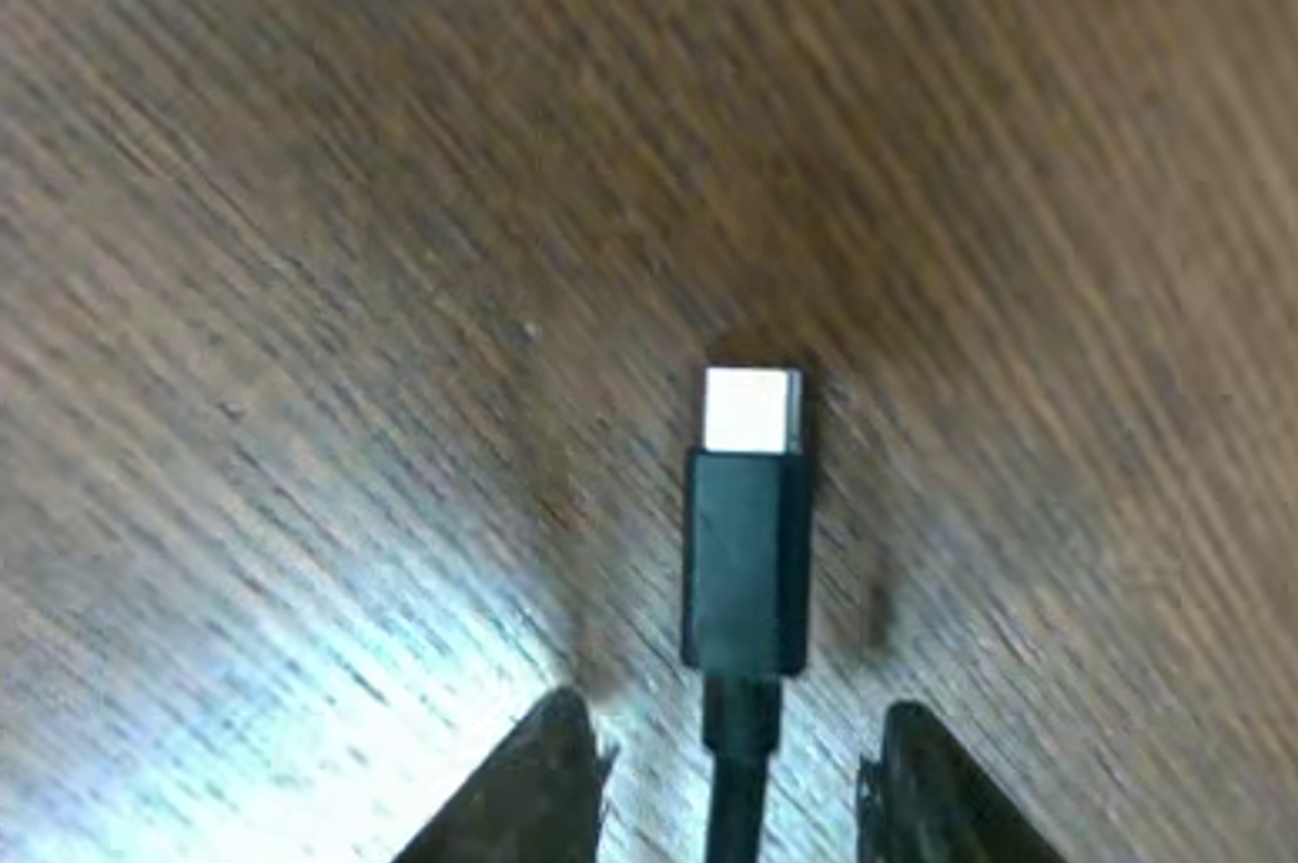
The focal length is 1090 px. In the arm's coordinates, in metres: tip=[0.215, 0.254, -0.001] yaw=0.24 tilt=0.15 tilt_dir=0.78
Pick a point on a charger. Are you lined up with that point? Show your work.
Charger: pixel (747, 506)
Where the gripper would land: (740, 749)
Error right in the picture ≈ 0.000 m
Error up in the picture ≈ 0.023 m
Picture right, in the arm's axes = (cos(yaw), sin(yaw)) = (cos(0.24), sin(0.24)) = (0.971, 0.238)
Picture up, in the arm's axes = (-sin(yaw), cos(yaw)) = (-0.238, 0.971)
Move = error right × picture right + error up × picture up = 0.000 × (0.971, 0.238) + 0.023 × (-0.238, 0.971) = (-0.005, 0.022) m
Goal = tip + move = (0.215, 0.254) + (-0.005, 0.022) = (0.210, 0.276) m
Distance to move = √((-0.005)² + 0.022²) = 0.023 m
Lined up (within 0.02 m)? 0.023 ≥ 0.02, so no
